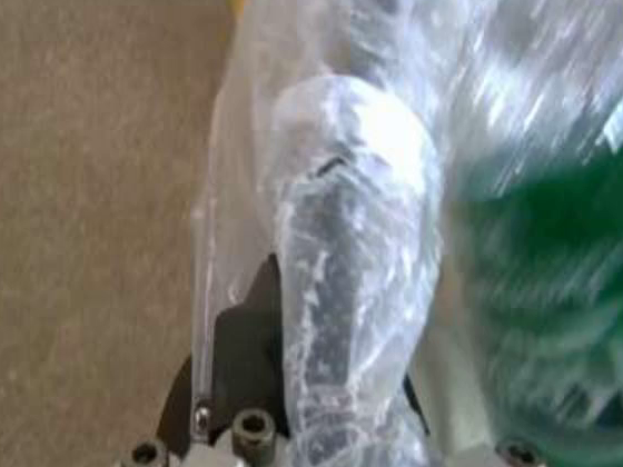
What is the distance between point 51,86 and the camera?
0.596 metres

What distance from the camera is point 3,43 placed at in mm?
604

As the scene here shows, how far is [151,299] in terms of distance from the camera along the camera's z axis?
0.506 m

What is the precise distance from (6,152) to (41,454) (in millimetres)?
255

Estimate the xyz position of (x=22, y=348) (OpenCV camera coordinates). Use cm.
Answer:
(-25.1, 7.4, 44.0)

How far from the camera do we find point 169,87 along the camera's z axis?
2.155 feet

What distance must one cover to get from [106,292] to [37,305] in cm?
6.2

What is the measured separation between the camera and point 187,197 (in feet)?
1.912

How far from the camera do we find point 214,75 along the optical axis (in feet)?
2.266

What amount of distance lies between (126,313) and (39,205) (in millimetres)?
127

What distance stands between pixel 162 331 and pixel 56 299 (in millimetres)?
100

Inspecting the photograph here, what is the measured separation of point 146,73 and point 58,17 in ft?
0.407

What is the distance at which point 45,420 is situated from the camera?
16.44 inches

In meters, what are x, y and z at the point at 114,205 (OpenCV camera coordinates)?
(-0.205, -0.023, 0.546)

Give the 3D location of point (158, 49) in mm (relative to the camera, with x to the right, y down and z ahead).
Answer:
(-194, -174, 683)

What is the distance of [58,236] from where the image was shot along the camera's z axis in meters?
0.506

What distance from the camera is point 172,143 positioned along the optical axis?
61.4 centimetres
